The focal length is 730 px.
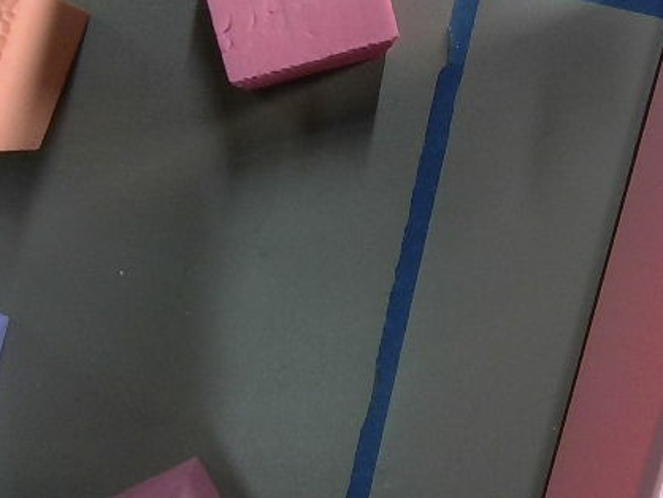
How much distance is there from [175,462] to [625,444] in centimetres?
18.9

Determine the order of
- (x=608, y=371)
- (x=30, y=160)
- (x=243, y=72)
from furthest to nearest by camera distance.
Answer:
(x=30, y=160) → (x=608, y=371) → (x=243, y=72)

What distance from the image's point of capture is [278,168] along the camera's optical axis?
1.017 feet

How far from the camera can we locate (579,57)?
0.302 meters

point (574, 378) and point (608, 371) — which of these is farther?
point (574, 378)

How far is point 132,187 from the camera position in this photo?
31.1 cm

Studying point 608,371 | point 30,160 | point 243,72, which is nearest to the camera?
point 243,72

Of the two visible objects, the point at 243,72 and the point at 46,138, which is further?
the point at 46,138

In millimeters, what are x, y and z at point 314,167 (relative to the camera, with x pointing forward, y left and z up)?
(310, 7, 35)

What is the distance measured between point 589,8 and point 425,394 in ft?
0.592

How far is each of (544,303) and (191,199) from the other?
0.523 ft

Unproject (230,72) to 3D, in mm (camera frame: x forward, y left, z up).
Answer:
(248, 34, 60)

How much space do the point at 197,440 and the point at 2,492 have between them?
0.087 meters

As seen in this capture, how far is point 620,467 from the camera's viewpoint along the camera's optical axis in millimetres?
258

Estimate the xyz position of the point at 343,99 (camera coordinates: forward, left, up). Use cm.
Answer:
(30.5, -0.5, 6.3)

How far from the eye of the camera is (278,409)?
32.7 cm

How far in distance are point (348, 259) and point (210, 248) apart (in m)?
0.059

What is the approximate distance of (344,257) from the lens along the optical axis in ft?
1.037

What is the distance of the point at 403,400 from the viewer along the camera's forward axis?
12.87 inches

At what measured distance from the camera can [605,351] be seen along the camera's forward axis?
0.297 metres

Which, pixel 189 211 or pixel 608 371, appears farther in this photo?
pixel 189 211

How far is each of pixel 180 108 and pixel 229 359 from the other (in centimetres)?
10.9

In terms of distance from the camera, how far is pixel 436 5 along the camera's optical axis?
0.980 ft
